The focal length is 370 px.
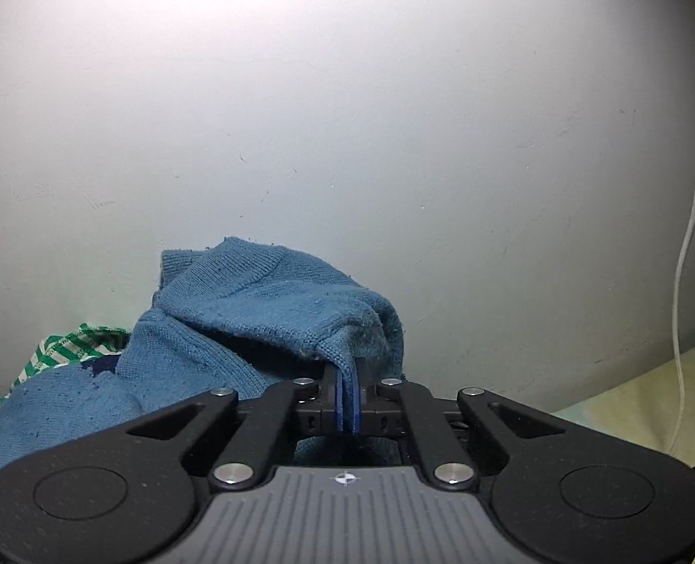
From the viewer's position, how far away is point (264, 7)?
0.681ft

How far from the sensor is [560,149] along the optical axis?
0.989 feet

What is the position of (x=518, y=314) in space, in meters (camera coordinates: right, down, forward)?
(0.185, 0.036, 0.376)

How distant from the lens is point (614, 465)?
49mm

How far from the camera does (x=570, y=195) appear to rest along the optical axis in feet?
1.069

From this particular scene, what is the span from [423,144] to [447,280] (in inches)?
5.01

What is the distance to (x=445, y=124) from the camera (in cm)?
27.3

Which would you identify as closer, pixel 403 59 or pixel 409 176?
pixel 403 59

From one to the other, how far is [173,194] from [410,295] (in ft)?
0.717

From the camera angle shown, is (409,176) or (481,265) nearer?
(409,176)

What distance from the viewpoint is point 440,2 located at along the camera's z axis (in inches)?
8.89

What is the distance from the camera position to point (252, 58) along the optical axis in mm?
224

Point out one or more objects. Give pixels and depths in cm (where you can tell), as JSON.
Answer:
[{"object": "white cable", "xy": [691, 226]}, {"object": "white wall", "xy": [349, 121], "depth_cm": 25.9}]

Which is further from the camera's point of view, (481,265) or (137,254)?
(481,265)

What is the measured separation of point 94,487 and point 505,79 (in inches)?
13.68

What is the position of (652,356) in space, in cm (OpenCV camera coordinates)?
(55.0, 14.0, 50.0)

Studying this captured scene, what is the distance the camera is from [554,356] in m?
0.423

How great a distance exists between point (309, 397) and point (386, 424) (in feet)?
0.075
